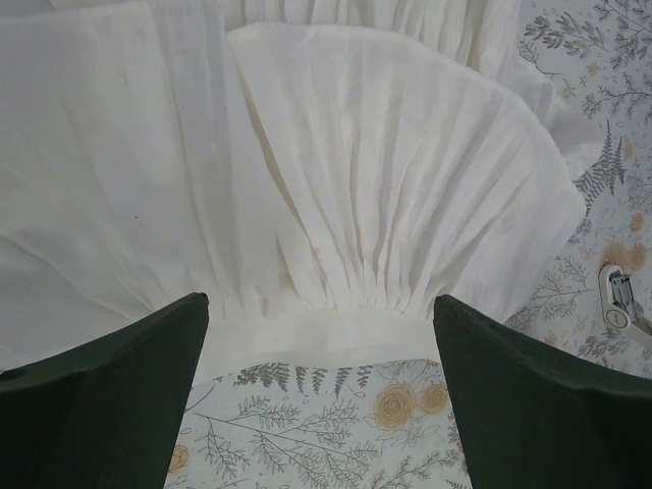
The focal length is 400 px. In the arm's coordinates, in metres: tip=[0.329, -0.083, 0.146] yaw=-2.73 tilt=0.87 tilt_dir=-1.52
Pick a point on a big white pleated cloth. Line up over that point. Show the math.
Big white pleated cloth: pixel (327, 178)
Going straight down, the gripper lands at: (264, 271)
Error right in the image: about 0.042 m
Error up in the image: about 0.055 m
Image right, in the arm's axes = (cos(yaw), sin(yaw)) = (cos(-2.73), sin(-2.73)) = (-0.916, -0.400)
Image up, in the arm's axes = (-sin(yaw), cos(yaw)) = (0.400, -0.916)
Move = error right * image right + error up * image up = 0.042 * (-0.916, -0.400) + 0.055 * (0.400, -0.916) = (-0.016, -0.067) m
Target = tip + move = (0.329, -0.083) + (-0.016, -0.067) = (0.313, -0.150) m
Length of the move = sqrt((-0.016)^2 + (-0.067)^2) = 0.069 m
Lined up before the move (within 0.02 m)? 0.069 >= 0.02, so no
